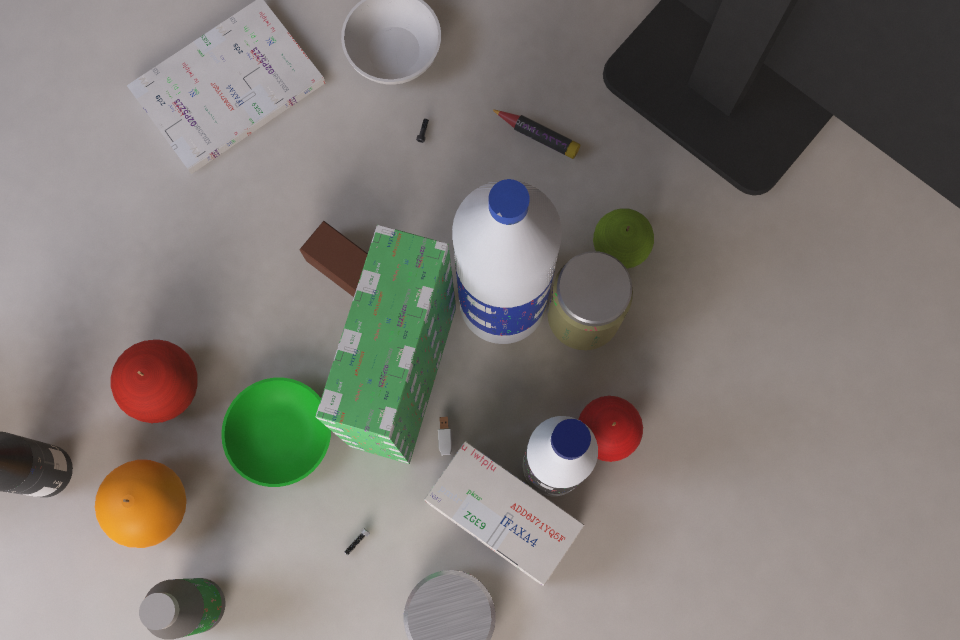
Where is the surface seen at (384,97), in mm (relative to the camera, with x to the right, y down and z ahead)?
(-102, -237, 1127)

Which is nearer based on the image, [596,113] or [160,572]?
[160,572]

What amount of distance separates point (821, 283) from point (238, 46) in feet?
2.15

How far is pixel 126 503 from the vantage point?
3.142 ft

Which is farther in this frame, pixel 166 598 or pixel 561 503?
pixel 561 503

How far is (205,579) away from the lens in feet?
3.30

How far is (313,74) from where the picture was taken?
1.12m

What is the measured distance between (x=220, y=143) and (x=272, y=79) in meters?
0.09

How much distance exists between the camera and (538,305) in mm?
958

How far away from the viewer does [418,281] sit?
85.0 cm

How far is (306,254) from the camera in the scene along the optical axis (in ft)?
3.42

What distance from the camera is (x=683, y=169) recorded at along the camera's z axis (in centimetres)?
110.6

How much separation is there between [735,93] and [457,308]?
353 millimetres

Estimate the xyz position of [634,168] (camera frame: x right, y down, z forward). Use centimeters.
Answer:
(16.1, -15.8, 110.7)

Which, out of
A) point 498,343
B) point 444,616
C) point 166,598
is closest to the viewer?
point 166,598

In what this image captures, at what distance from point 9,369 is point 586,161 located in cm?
62.4

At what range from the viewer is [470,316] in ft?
3.30
